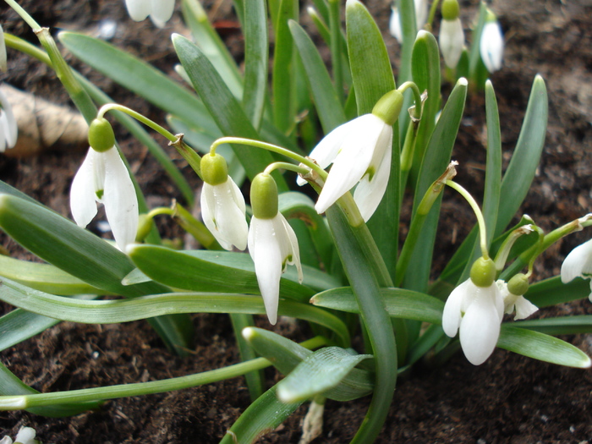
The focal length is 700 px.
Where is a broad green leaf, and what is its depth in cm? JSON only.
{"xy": [223, 106], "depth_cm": 16.1}
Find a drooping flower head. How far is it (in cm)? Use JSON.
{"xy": [271, 242], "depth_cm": 12.3}
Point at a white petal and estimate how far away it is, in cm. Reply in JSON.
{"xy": [266, 263], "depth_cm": 12.3}
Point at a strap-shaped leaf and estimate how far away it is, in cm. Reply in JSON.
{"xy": [318, 374], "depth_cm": 11.8}
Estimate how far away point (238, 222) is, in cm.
13.0
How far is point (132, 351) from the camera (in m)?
0.188
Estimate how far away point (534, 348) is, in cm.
14.0
